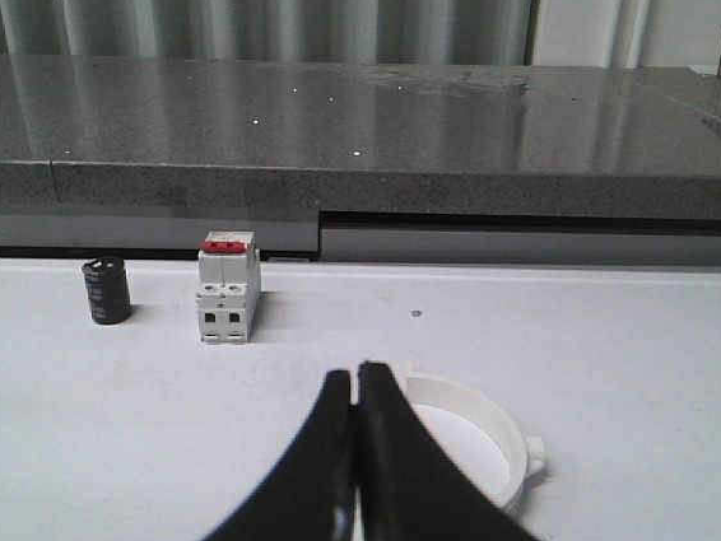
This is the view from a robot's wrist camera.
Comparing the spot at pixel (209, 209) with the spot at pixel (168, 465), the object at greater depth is the spot at pixel (209, 209).
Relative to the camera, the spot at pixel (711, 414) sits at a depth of 16.4 inches.
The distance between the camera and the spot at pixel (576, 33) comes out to 41.4 inches.
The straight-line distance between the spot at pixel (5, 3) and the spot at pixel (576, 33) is 39.4 inches.
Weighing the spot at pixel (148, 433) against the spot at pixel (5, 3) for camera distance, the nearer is the spot at pixel (148, 433).
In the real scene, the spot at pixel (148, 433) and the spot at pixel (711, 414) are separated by 14.1 inches, point to point.
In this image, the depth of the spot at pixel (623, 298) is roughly 21.6 inches.
